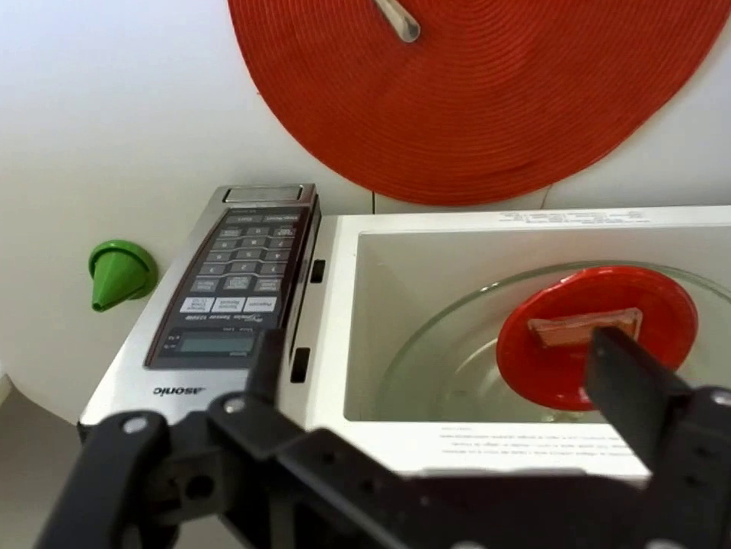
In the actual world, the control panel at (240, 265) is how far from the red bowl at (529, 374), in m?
0.264 meters
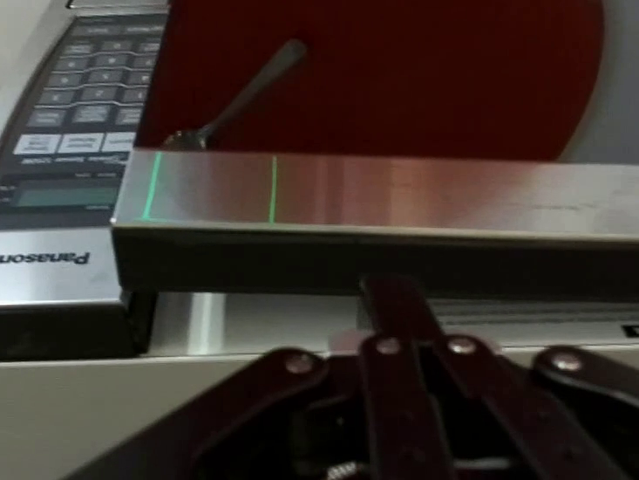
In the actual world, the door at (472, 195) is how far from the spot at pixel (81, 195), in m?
0.153 meters
